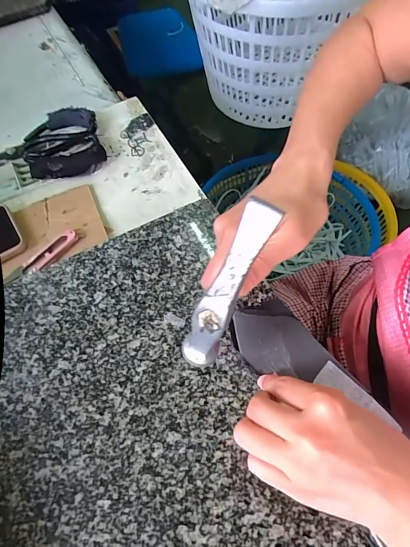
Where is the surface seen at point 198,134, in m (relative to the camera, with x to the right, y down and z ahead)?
(-0.031, -0.652, 1.577)

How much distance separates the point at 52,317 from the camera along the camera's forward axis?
13.40 inches

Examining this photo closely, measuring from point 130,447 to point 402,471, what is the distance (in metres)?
0.201

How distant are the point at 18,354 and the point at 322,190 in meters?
0.313

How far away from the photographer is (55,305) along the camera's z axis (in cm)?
34.7

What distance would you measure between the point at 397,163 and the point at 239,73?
2.325 feet

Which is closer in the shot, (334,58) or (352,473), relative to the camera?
(352,473)

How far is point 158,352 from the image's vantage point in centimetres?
32.0

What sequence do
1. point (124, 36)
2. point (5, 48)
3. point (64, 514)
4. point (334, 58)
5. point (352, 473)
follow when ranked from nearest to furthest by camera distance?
point (352, 473), point (64, 514), point (334, 58), point (5, 48), point (124, 36)

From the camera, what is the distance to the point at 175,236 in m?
0.381

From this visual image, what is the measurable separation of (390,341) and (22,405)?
1.119ft

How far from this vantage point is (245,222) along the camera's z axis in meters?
0.196

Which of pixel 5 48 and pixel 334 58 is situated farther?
pixel 5 48

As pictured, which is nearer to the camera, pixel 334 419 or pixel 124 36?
pixel 334 419

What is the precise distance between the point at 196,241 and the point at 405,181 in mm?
1103

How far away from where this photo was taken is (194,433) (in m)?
0.286

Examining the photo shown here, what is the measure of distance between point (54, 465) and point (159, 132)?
0.421 meters

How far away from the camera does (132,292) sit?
0.350 meters

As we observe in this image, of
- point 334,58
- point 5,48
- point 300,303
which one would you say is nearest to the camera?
point 334,58

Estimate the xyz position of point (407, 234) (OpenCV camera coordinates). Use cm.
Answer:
(17.1, -3.3, 28.4)

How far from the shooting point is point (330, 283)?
1.635 feet

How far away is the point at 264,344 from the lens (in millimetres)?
312

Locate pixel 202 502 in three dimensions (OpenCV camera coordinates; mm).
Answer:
(-2, 179, 263)
